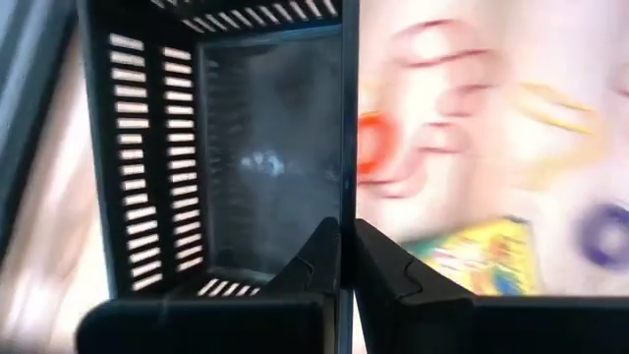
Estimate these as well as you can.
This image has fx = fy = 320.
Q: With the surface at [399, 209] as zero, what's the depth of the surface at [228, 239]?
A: -115mm, approximately.
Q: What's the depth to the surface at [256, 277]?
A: The surface at [256, 277] sits about 171mm away.
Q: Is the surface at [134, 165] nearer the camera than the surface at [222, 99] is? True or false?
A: True.
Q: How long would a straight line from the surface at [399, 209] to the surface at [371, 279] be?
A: Best guess: 225mm.
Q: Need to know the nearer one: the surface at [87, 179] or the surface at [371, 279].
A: The surface at [371, 279] is in front.
